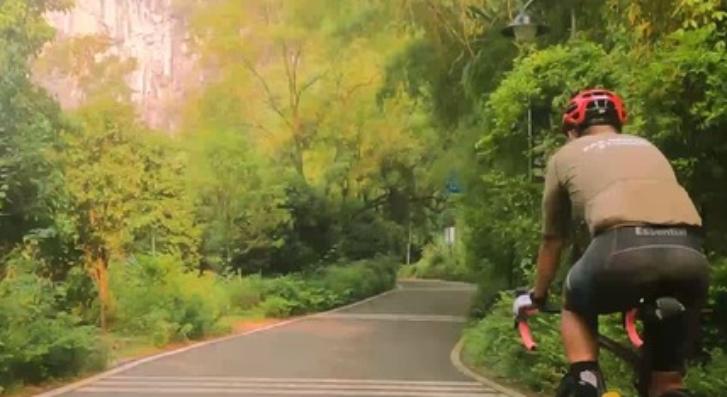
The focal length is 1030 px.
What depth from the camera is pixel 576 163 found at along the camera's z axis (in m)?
3.93

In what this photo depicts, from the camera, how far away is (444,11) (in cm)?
1766

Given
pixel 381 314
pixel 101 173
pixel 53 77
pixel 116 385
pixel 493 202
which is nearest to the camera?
pixel 116 385

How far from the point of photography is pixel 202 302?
20.8 metres

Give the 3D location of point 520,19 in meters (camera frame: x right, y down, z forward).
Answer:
(1.99, -2.27, 13.12)

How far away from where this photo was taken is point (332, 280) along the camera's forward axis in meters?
34.7

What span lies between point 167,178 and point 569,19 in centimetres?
891

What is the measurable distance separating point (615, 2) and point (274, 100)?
29.6 m

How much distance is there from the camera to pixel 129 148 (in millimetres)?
19521

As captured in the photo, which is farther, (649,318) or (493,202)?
(493,202)

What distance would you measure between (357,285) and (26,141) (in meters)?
25.6

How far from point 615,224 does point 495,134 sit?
31.2 ft

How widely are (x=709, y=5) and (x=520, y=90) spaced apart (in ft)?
13.4

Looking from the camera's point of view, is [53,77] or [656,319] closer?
[656,319]

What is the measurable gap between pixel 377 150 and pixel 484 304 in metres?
16.9

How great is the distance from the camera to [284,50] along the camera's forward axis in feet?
126

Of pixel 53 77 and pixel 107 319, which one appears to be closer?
pixel 107 319

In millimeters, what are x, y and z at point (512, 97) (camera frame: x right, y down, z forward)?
(1810, -1230, 12617)

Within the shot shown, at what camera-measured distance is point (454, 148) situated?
23.0m

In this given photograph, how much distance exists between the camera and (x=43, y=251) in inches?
579

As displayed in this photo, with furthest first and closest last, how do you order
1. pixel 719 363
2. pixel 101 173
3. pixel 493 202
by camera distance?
pixel 101 173 > pixel 493 202 > pixel 719 363

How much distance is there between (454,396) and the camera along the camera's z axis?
10695 mm

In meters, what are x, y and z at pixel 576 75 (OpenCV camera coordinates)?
(2.43, -1.40, 11.83)
